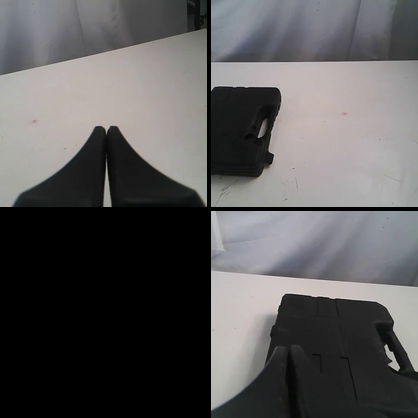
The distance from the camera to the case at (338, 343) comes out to 0.327 meters.
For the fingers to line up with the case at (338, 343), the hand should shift 0.074 meters to the right.
